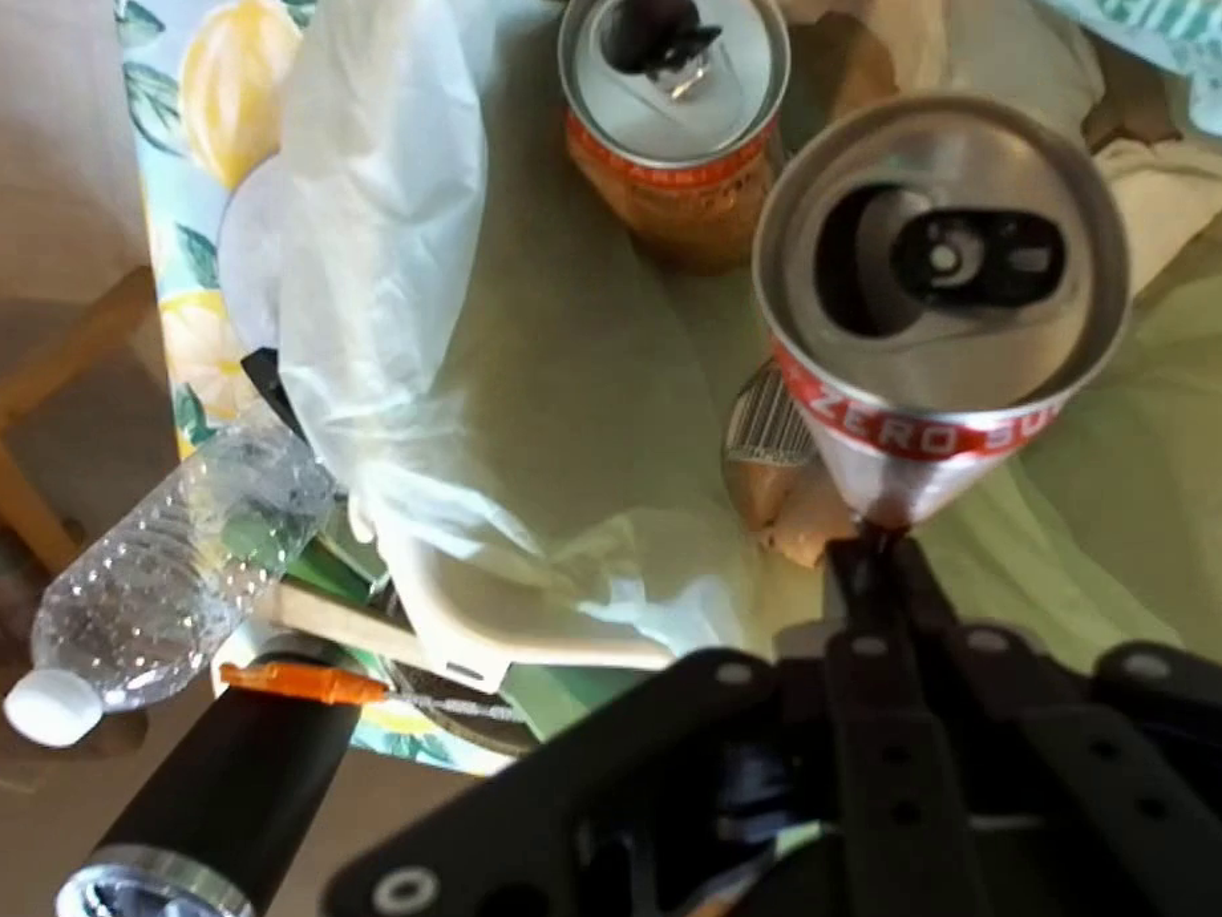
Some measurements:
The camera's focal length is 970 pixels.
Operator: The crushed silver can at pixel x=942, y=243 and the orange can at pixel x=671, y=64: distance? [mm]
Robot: about 107 mm
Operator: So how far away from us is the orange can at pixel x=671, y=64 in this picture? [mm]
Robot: about 210 mm
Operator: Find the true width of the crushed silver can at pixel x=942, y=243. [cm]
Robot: about 4.9 cm
